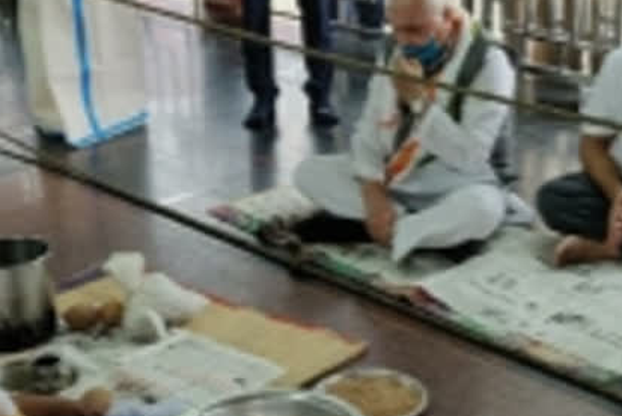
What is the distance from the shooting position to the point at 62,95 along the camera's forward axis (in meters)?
4.74

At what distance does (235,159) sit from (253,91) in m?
0.43

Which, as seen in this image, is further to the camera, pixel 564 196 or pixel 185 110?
pixel 185 110

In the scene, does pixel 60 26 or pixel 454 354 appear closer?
pixel 454 354

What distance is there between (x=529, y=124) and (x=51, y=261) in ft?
6.20

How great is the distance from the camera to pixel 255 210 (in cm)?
397

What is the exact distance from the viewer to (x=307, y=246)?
3729 mm

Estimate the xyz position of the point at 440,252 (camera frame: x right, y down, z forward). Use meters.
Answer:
(0.36, 0.12, 3.61)

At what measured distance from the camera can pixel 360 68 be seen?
250 centimetres

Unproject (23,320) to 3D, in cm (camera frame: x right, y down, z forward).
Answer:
(-67, 26, 303)

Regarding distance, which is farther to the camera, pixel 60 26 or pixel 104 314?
pixel 60 26

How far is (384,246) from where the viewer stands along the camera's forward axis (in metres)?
3.65

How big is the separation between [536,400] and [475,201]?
80 cm

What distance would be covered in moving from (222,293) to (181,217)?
299mm

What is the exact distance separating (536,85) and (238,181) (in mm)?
1519

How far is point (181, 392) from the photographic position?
284 cm

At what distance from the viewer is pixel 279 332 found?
123 inches

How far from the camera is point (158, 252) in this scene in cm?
376

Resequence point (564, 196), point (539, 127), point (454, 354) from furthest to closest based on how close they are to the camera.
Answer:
point (539, 127) > point (564, 196) > point (454, 354)

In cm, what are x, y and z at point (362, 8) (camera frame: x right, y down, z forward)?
(24, -92, 601)

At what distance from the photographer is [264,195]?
161 inches

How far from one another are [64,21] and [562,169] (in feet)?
6.07

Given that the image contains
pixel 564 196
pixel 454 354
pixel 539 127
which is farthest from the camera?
pixel 539 127
